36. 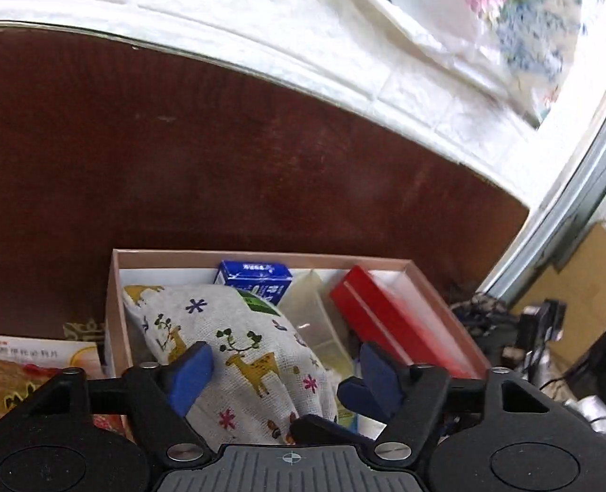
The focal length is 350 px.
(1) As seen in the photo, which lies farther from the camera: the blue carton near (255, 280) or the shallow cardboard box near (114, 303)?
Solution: the blue carton
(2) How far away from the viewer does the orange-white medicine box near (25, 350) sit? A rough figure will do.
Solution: 20 cm
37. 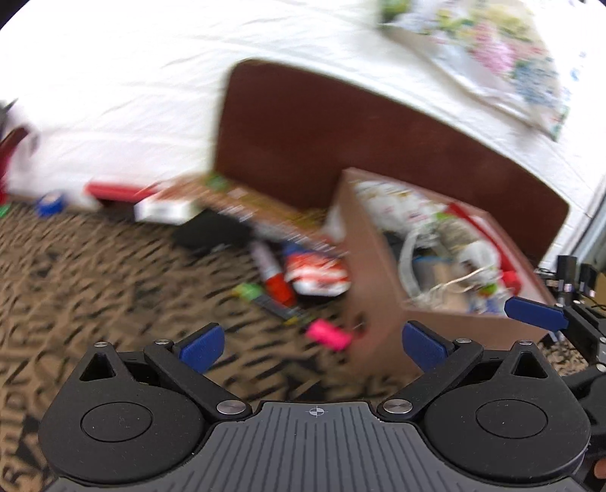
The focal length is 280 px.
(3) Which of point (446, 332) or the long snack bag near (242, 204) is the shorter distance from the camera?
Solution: point (446, 332)
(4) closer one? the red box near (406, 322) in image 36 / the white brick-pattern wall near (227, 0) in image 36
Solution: the white brick-pattern wall
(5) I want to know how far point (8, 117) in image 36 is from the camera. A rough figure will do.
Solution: 12 cm
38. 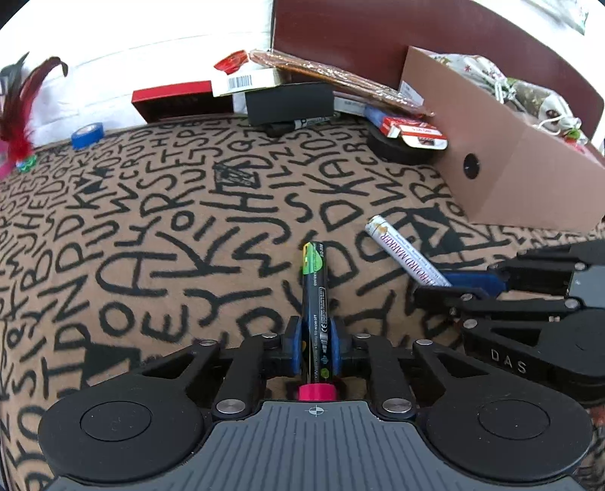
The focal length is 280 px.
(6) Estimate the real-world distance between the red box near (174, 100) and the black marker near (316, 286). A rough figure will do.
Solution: 32 cm
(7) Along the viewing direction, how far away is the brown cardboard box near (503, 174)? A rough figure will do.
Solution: 20 cm
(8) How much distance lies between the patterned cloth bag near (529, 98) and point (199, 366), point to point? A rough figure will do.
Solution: 39 cm
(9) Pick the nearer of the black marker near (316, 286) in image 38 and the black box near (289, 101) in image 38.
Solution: the black marker
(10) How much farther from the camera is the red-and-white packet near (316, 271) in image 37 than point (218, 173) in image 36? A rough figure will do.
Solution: 11 cm
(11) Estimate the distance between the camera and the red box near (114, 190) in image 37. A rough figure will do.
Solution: 32 cm
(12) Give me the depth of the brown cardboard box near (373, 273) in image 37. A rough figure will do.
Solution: 27 cm
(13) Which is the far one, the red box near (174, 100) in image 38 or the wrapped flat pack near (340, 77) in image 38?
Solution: the red box
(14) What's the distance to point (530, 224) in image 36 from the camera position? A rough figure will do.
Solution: 76 cm
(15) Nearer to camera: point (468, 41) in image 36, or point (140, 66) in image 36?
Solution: point (140, 66) in image 36
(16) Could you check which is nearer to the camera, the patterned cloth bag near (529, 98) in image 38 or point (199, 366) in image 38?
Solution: point (199, 366) in image 38
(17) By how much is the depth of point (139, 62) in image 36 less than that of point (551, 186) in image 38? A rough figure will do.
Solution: 6 cm
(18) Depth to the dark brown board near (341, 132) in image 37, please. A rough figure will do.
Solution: 38 cm
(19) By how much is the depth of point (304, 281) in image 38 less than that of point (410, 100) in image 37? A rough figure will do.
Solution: 21 cm
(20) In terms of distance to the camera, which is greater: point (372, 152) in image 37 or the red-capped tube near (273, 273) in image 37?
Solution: point (372, 152) in image 37
